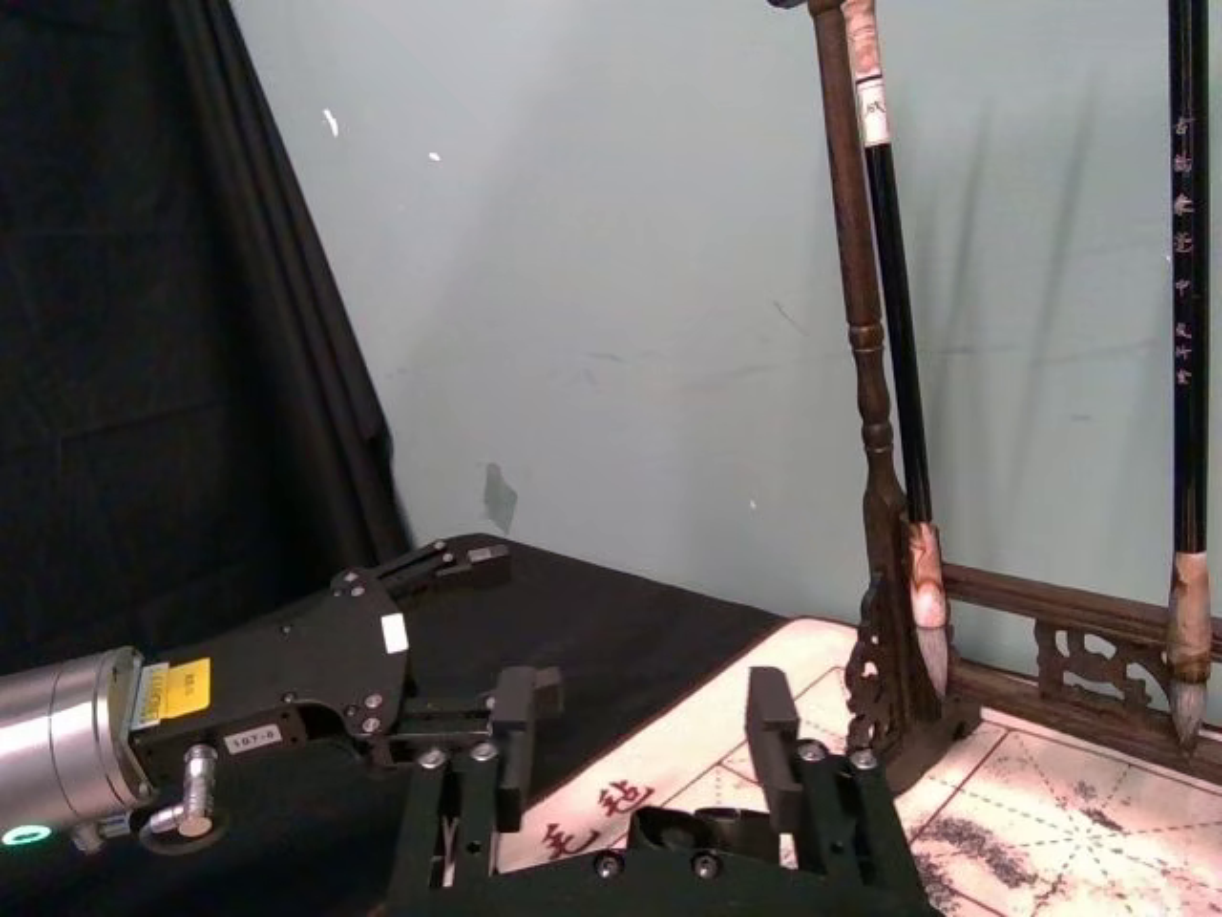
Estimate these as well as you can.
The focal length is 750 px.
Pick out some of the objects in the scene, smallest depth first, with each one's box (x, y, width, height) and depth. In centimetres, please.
1. black calligraphy brush: [1167, 0, 45, 749]; 22.6 cm
2. black calligraphy brush: [842, 0, 107, 697]; 28.9 cm
3. white calligraphy practice sheet: [498, 619, 724, 298]; 30.6 cm
4. black curtain: [0, 0, 409, 672]; 82.8 cm

